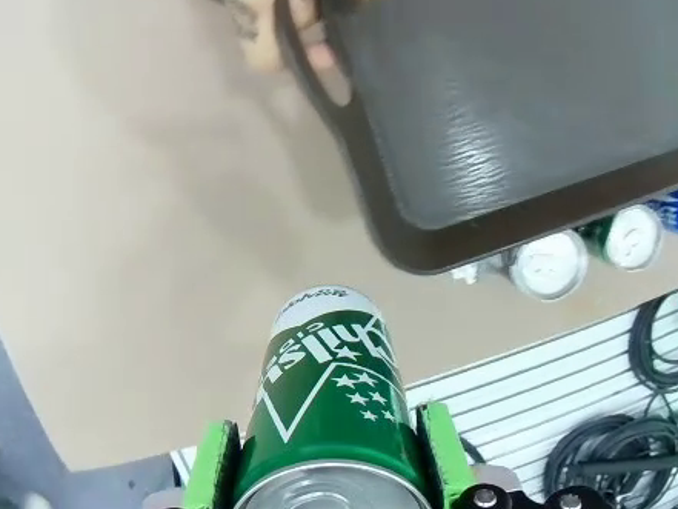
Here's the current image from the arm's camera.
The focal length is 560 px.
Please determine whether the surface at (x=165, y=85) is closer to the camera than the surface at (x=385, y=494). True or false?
false
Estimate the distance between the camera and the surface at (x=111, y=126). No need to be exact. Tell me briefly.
About 483 mm from the camera.
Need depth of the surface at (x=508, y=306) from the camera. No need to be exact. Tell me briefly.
About 535 mm.
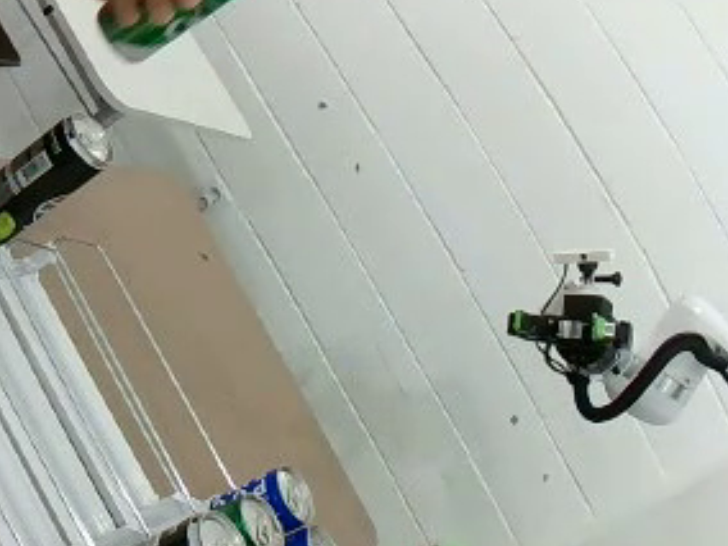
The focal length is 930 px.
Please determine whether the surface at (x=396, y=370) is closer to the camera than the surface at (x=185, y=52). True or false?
false
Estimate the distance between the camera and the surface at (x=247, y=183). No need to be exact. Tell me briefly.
About 2234 mm from the camera.
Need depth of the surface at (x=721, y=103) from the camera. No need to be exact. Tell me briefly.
About 1994 mm.
